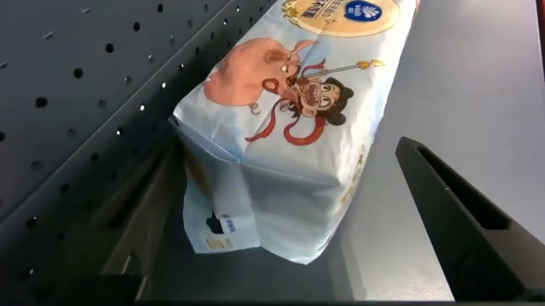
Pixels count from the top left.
depth to the spot at pixel (223, 235) (cm) = 14
camera-to-spot at pixel (427, 189) distance (cm) = 10
range to the spot at pixel (488, 95) (cm) = 24
distance camera to the spot at pixel (188, 82) (cm) = 23
farther object (the spot at pixel (269, 294) | the spot at pixel (466, 262)) = spot at pixel (269, 294)
